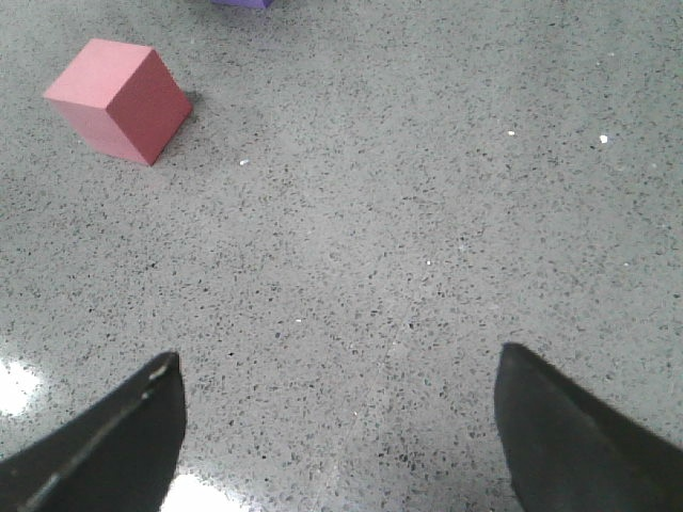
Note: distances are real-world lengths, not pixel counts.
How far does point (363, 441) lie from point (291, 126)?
8.79 inches

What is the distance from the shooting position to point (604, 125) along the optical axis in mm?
325

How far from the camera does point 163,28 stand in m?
0.473

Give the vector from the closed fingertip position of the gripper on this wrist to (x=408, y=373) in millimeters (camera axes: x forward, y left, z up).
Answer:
(156, -33, -35)

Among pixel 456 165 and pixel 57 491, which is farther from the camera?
pixel 456 165

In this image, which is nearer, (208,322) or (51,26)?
(208,322)

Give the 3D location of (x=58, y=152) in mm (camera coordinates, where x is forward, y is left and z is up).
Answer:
(419, 221, 73)

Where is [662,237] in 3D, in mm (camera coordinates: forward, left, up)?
(282, -172, 3)

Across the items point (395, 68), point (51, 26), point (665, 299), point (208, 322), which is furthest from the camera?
point (51, 26)

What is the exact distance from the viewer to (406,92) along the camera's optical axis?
0.374 meters

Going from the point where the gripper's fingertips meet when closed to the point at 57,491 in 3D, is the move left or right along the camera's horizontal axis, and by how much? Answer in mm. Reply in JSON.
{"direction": "left", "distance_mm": 38}

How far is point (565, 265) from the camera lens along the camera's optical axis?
28.5 centimetres

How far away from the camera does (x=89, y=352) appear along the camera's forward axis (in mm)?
319

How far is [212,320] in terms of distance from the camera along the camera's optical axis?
31.3 cm

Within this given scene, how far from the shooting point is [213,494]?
0.861 ft

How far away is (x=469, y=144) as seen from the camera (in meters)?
0.339

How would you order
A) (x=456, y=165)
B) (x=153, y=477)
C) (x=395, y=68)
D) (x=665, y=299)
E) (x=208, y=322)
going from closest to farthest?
1. (x=153, y=477)
2. (x=665, y=299)
3. (x=208, y=322)
4. (x=456, y=165)
5. (x=395, y=68)

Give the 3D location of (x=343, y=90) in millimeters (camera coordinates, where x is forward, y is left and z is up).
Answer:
(388, -4, 113)

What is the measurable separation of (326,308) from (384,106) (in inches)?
6.19

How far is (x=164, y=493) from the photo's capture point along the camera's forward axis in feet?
0.332

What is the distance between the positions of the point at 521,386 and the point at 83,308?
0.308m

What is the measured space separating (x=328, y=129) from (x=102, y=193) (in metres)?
0.171

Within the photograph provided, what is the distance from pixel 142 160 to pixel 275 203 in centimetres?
11.3

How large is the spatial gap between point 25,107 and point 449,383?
0.425 metres

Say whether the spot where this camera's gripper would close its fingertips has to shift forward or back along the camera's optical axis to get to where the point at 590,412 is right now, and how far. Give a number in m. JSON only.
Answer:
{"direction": "back", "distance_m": 0.032}

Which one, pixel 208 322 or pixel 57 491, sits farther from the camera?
pixel 208 322

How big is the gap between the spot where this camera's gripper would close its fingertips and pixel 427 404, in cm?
16.0
